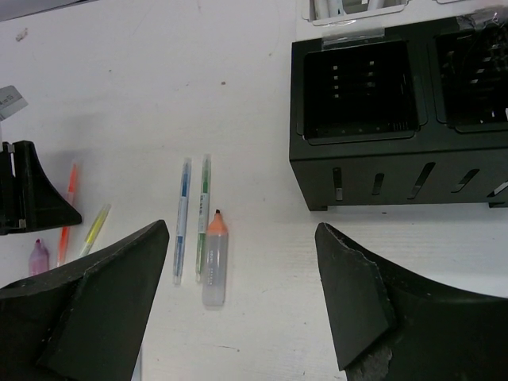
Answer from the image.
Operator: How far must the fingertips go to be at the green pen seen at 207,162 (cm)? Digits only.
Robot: 25.4
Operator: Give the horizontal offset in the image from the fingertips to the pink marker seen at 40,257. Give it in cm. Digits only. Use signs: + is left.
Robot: 27.5
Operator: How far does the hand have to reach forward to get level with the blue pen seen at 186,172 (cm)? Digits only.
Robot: 18.9
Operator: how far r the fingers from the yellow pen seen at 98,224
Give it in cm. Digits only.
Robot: 32.4
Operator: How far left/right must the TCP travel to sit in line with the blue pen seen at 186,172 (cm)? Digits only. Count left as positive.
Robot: 8.1
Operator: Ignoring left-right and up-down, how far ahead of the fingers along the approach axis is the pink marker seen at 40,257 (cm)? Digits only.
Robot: 10.7
